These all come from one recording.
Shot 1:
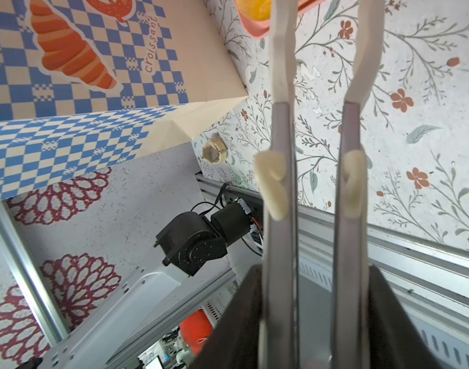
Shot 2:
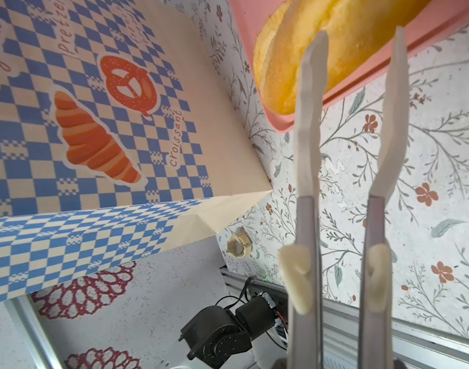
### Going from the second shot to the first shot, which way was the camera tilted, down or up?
down

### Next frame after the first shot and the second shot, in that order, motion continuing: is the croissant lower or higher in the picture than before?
lower

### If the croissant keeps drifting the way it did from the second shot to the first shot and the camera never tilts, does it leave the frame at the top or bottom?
top

